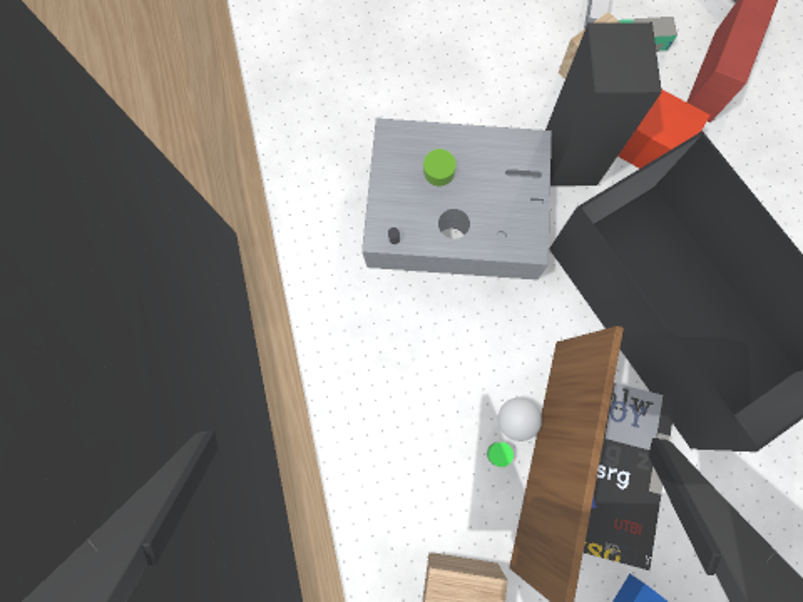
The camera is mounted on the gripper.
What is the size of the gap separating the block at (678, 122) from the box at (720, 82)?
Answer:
0.03 m
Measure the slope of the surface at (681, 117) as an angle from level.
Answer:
0 deg
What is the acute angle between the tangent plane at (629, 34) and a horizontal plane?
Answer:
0 deg
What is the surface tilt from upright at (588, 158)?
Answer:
0 deg
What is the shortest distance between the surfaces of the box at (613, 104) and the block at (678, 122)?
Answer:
0.02 m
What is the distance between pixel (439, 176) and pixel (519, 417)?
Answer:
0.19 m
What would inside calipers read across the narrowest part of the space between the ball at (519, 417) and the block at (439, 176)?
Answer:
0.10 m
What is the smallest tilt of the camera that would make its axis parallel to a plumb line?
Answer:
14 deg
